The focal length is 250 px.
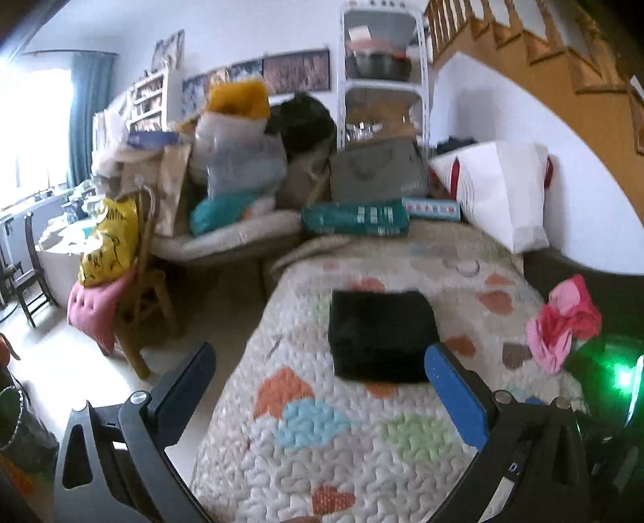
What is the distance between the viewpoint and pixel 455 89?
3.817 feet

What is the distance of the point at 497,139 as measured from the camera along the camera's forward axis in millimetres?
889

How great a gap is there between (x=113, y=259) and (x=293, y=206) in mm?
711

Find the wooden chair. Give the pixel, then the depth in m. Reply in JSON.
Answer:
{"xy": [141, 297], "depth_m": 0.686}

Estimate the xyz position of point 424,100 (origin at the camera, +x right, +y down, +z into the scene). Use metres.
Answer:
(0.447, -0.734, 0.813)

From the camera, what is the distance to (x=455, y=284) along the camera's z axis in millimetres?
540

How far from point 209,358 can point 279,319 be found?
0.391 meters

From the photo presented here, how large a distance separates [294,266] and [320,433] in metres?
0.478

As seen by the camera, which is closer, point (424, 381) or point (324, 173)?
point (424, 381)

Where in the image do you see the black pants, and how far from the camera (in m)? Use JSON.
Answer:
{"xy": [382, 336], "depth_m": 0.347}

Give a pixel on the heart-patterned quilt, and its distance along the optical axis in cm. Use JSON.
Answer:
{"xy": [342, 438], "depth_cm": 25.3}

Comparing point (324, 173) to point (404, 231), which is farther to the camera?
point (324, 173)

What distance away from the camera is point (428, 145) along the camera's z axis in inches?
33.18

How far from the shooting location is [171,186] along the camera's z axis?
722 mm

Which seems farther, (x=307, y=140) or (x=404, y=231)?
(x=307, y=140)

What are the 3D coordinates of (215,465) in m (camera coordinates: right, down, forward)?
(-0.135, 0.249, 0.221)

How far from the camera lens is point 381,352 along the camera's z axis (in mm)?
325

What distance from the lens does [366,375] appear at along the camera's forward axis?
329 millimetres

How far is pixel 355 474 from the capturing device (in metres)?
0.206

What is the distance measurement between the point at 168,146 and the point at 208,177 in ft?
0.781
